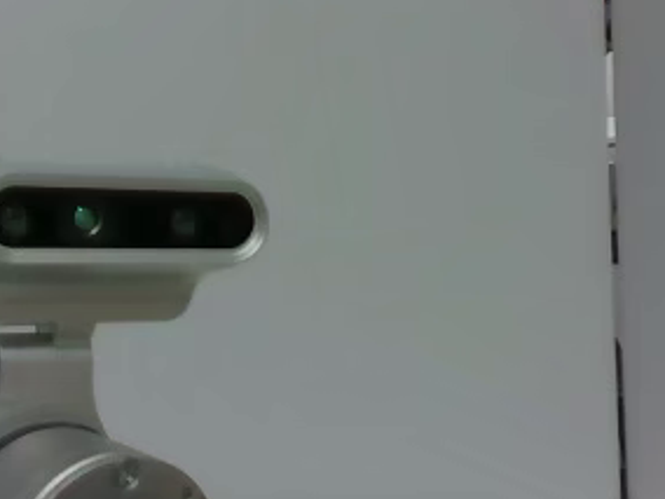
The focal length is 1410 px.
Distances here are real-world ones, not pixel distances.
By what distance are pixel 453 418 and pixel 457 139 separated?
177 millimetres

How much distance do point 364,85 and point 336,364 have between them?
0.573ft

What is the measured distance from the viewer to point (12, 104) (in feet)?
2.712

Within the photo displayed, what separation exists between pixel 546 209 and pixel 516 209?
2.0cm

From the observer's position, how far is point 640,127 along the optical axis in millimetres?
876

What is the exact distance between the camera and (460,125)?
34.88 inches

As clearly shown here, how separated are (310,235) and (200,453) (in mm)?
150

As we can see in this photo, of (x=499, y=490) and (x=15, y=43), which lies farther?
(x=499, y=490)

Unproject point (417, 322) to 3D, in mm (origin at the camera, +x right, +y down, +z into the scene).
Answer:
(54, 46, 897)

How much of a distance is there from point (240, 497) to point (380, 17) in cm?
31.0

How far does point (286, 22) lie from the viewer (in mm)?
853

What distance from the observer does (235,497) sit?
34.94 inches

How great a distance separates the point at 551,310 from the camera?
916mm

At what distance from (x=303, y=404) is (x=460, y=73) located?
228 millimetres

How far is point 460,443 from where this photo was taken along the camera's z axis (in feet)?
2.998

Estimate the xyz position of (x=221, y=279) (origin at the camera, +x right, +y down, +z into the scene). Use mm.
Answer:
(-68, 19, 868)

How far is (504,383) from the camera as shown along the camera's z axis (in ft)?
3.003

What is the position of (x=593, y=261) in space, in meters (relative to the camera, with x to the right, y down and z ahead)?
(0.167, 0.007, 0.918)

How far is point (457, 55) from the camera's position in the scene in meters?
0.879

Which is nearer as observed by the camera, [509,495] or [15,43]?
[15,43]
